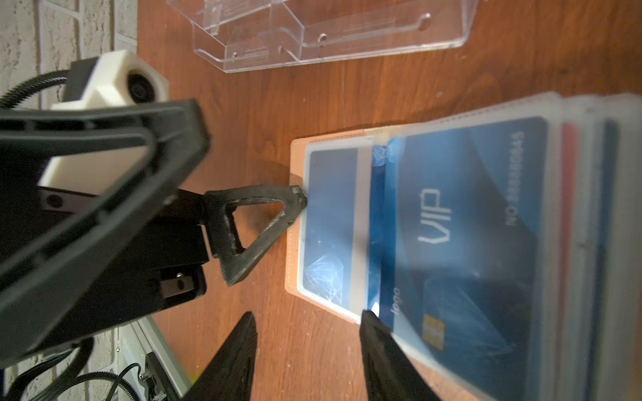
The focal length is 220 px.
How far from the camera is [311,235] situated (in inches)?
5.76

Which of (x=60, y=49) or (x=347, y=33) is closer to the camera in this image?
(x=347, y=33)

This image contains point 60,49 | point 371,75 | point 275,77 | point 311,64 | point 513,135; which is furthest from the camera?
point 60,49

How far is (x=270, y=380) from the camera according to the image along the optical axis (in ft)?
0.62

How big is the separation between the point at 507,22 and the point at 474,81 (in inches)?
0.83

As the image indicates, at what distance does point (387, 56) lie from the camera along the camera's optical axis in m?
0.12

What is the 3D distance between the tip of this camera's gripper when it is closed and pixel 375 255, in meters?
0.04

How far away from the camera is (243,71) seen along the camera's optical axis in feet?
0.64

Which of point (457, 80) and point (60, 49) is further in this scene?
point (60, 49)

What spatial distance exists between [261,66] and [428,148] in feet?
0.49

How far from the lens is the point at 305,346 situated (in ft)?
0.54

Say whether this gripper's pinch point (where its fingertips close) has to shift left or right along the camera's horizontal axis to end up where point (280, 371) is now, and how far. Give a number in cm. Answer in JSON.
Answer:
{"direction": "left", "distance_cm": 2.4}

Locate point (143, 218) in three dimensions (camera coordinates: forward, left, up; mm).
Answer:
(75, 55, -7)

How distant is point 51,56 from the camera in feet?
1.19

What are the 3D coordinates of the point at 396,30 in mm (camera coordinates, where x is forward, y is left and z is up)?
(115, -44, 79)

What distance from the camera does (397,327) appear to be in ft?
0.32

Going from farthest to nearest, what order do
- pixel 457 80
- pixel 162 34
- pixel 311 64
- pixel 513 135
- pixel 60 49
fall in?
pixel 60 49 > pixel 162 34 > pixel 311 64 > pixel 457 80 > pixel 513 135

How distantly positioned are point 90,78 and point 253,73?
10.4cm

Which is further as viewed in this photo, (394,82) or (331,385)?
(331,385)

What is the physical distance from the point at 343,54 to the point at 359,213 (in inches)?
3.46

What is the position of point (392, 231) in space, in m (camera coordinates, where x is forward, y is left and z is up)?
(0.100, -0.036, -0.014)

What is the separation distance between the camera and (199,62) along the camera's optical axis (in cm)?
24.3

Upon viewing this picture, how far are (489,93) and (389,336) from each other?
0.324ft

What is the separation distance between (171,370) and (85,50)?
513mm

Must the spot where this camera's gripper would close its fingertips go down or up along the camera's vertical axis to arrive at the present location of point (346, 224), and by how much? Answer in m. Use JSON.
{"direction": "up", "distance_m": 0.036}

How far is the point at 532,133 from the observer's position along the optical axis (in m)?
0.07

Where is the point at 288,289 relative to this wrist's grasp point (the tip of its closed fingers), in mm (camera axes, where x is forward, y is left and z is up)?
(76, 17, -15)
